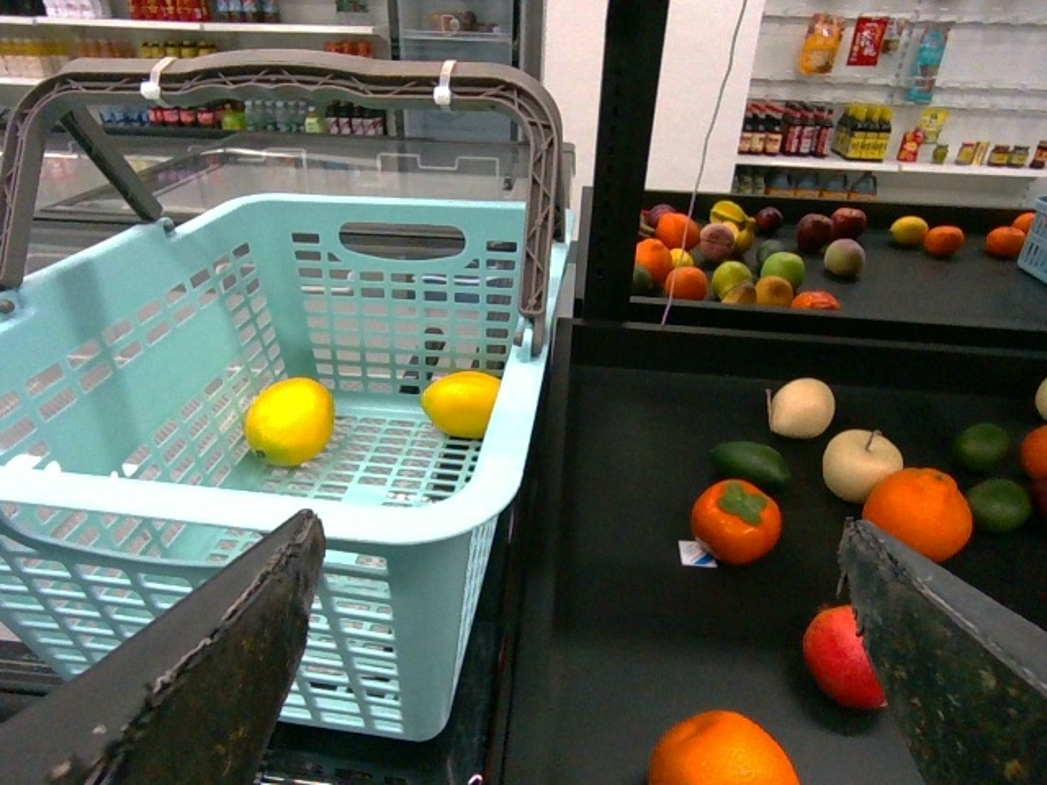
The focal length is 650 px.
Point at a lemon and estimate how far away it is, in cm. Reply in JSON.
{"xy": [288, 426], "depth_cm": 49.2}
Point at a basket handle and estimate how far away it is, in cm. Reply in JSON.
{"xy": [288, 72], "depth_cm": 30.9}
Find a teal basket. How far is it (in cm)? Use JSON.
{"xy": [139, 344], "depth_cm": 41.2}
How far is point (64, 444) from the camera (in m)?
0.354
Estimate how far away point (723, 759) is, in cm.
41.2
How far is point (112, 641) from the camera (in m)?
0.308
